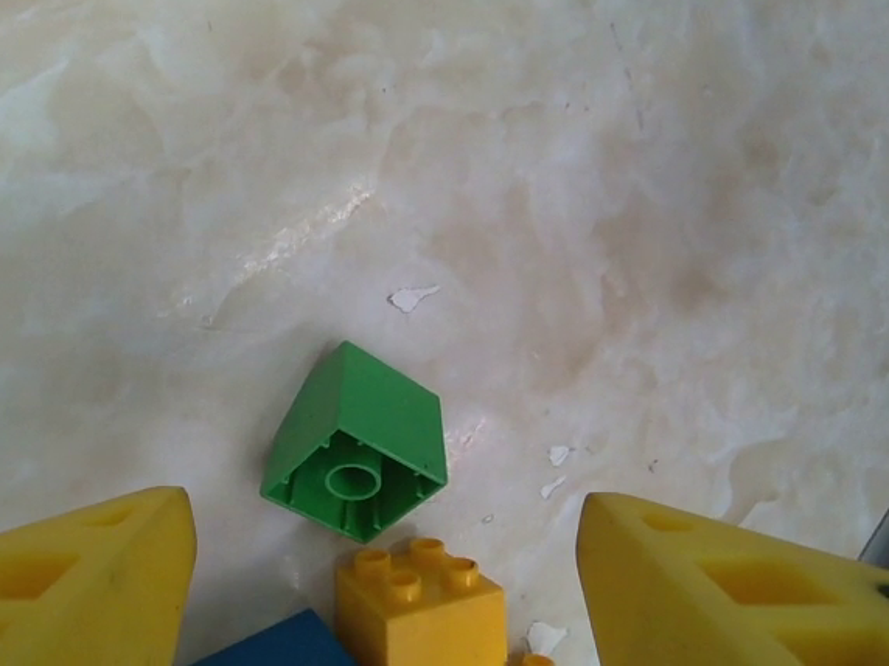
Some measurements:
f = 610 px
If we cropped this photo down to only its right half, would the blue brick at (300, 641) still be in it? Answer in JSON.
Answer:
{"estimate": "no"}
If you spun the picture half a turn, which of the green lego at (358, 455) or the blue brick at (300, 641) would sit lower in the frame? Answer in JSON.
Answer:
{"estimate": "the green lego"}
